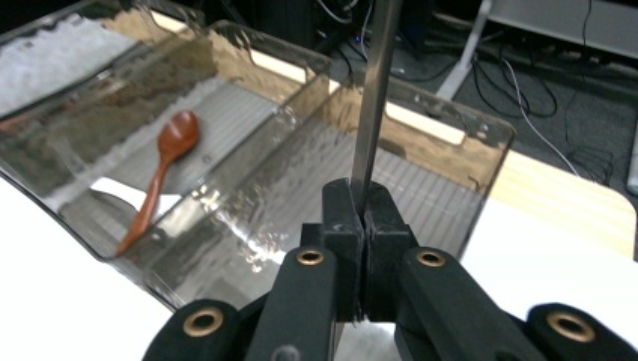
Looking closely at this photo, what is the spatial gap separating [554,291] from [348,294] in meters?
0.262

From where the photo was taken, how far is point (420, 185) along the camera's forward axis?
32.4 centimetres

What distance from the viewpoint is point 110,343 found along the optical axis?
241mm

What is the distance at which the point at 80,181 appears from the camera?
32.1 cm

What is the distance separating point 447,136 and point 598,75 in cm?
168.8

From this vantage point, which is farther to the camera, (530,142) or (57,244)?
(530,142)

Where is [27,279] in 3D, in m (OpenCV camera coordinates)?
(-0.244, 0.082, 0.272)

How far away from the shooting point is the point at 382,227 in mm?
78

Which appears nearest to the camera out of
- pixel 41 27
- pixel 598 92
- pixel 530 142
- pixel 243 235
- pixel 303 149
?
pixel 243 235

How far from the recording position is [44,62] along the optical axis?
0.398 metres

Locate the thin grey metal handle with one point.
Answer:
[373,97]

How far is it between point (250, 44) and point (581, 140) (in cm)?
140.7

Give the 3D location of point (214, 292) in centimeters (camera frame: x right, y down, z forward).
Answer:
(-8.4, 9.0, 26.2)

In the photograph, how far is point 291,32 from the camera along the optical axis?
143.8 centimetres

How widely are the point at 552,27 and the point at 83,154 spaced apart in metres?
1.575

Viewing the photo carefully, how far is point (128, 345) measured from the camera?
240 millimetres

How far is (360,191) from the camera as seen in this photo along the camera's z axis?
90mm

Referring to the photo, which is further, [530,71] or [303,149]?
[530,71]
